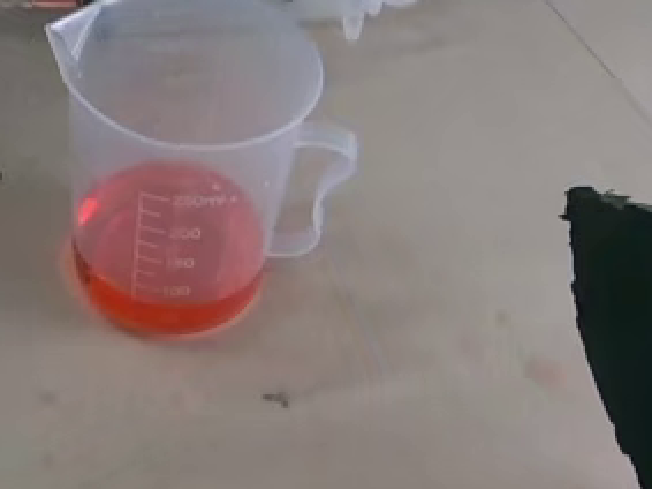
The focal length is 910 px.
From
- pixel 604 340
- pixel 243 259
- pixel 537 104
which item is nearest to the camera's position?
pixel 604 340

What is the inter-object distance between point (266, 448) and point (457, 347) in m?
0.073

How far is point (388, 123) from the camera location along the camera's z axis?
0.366m

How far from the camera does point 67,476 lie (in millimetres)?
252

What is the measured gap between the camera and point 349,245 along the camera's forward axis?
0.320 m

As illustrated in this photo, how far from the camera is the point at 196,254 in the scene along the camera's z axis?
260 mm

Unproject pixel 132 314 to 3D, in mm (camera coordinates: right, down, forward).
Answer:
(-60, 22, 279)

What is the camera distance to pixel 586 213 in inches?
4.10

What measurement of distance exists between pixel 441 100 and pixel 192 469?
193 mm

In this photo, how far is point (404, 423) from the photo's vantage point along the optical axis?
28.2 centimetres

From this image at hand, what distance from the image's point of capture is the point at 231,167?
0.240 metres

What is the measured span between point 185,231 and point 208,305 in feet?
0.112

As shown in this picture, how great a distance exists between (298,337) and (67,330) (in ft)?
0.240

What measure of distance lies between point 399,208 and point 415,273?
0.029 metres

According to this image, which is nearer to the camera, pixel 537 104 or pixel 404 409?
pixel 404 409

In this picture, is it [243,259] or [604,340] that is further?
[243,259]

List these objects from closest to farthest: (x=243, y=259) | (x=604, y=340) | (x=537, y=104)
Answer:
(x=604, y=340) → (x=243, y=259) → (x=537, y=104)

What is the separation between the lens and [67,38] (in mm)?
249

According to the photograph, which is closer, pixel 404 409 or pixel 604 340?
pixel 604 340

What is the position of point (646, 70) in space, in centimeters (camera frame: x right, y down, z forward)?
(13.7, -7.6, 41.9)

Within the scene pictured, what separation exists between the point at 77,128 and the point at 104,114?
13 millimetres

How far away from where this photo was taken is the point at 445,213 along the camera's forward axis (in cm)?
33.9

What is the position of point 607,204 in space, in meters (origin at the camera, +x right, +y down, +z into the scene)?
(0.029, -0.004, 0.100)
